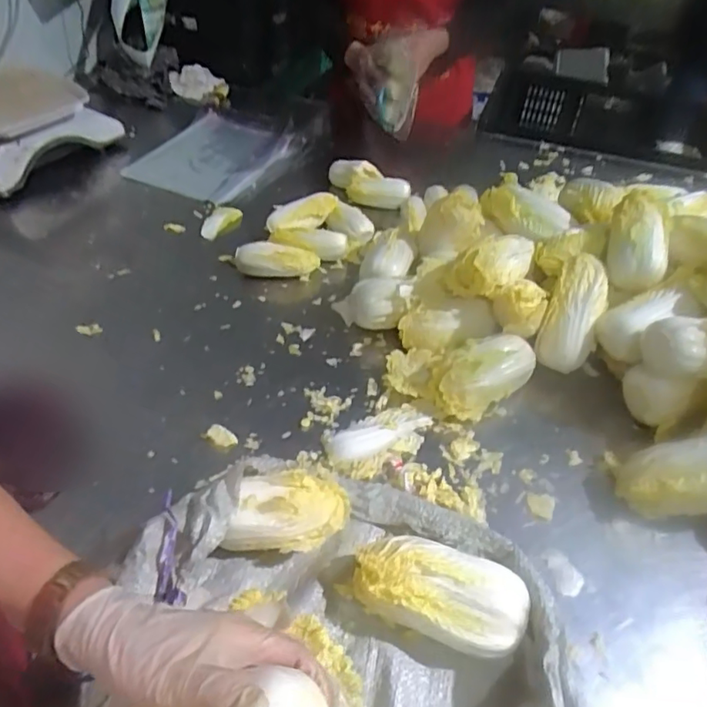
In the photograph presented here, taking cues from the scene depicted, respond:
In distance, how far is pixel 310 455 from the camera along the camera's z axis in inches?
24.51

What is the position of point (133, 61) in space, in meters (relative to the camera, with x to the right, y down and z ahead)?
(-0.485, -0.644, 1.223)

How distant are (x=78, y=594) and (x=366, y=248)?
65.9 cm

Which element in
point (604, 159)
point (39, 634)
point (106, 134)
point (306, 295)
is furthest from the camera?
point (604, 159)

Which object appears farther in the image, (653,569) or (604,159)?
(604,159)

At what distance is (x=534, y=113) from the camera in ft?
5.468

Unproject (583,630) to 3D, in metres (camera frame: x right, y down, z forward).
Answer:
(0.209, 0.252, 0.506)

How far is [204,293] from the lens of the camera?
2.664ft

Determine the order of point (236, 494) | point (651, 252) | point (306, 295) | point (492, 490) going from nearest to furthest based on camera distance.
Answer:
point (236, 494)
point (492, 490)
point (651, 252)
point (306, 295)

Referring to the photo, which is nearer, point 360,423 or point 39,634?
point 39,634

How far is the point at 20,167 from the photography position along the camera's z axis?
0.938 m

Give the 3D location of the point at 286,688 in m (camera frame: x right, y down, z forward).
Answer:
(-0.035, 0.176, 0.292)

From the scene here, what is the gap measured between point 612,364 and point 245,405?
1.513 feet

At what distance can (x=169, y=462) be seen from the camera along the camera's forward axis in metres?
0.612

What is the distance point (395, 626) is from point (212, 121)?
1053 millimetres

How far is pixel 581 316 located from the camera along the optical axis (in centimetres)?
68.3

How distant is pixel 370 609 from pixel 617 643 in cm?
22.6

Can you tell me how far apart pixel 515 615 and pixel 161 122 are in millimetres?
1180

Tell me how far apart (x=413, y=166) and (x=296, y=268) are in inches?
27.44

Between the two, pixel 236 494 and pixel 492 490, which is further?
pixel 492 490

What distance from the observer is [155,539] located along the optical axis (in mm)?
482

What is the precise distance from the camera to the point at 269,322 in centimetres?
78.3

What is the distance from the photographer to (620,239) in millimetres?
689
